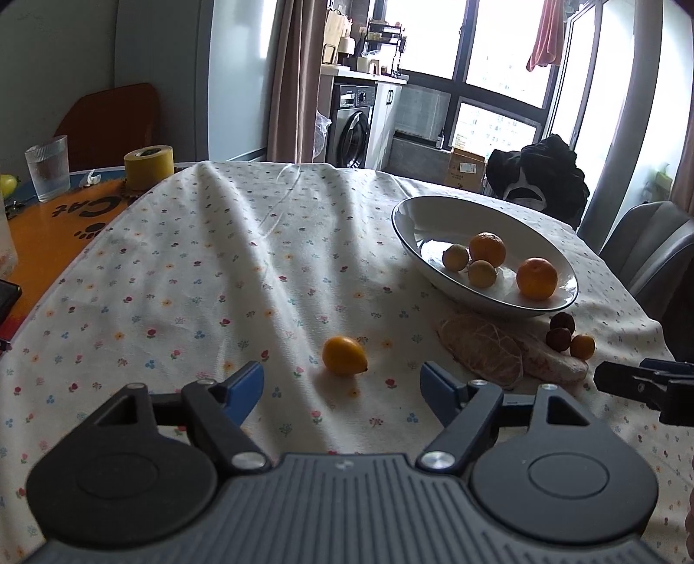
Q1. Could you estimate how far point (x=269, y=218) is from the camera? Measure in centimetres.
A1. About 34.7 cm

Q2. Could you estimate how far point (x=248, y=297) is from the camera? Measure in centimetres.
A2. About 23.8 cm

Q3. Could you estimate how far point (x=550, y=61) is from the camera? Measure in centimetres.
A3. About 129.5 cm

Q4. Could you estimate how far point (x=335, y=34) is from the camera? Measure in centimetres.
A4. About 130.5 cm

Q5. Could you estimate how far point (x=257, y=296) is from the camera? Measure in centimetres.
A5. About 23.6 cm

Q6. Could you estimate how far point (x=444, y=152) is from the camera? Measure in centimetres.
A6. About 247.0 cm

